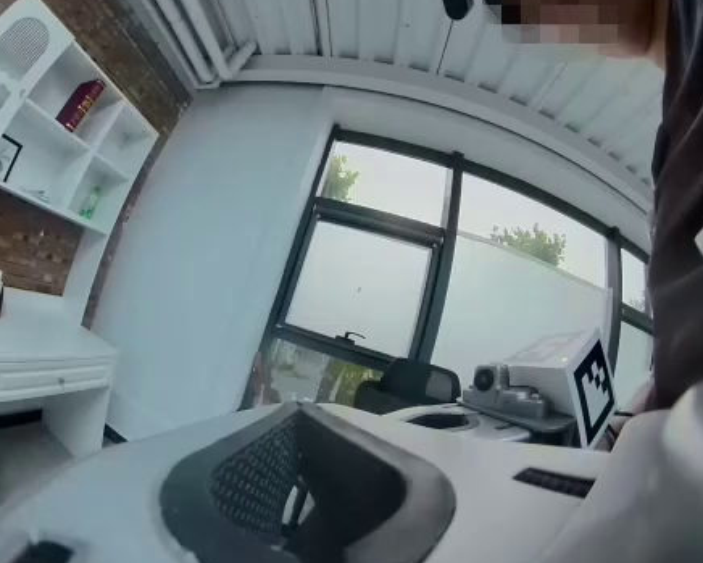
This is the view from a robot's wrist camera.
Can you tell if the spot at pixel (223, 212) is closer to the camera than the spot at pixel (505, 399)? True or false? False
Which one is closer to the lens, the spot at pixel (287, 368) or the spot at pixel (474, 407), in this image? The spot at pixel (474, 407)
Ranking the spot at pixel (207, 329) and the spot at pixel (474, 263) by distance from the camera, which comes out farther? The spot at pixel (474, 263)
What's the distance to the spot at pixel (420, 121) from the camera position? 1.5 m
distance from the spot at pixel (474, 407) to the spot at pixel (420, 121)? 1.8 m
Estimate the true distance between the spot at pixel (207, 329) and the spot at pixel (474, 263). 1.7 m
